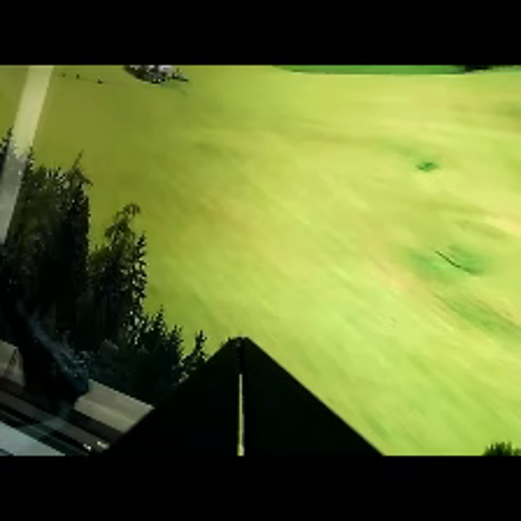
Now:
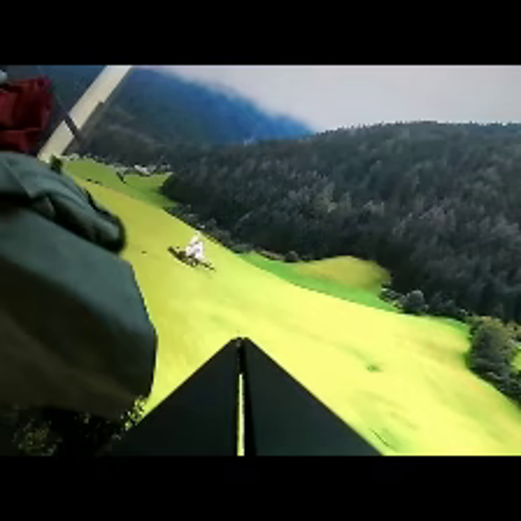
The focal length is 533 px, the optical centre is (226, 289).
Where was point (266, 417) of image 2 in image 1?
on the gripper
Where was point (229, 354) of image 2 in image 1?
on the gripper
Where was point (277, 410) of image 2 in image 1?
on the gripper
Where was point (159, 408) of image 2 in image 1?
on the gripper
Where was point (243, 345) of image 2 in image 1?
on the gripper
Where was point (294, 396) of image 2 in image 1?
on the gripper
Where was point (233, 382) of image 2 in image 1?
on the gripper
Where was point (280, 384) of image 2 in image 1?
on the gripper
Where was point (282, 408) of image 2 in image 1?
on the gripper
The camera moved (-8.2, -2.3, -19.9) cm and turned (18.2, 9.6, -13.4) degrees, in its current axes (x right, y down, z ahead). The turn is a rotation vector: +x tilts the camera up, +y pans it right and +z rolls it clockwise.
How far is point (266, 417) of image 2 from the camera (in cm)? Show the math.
Match in image 1: it moves with the camera, so can't triangulate
Depth ≈ 11.4 cm
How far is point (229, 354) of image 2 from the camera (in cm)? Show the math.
Match in image 1: it moves with the camera, so can't triangulate
Depth ≈ 15.1 cm
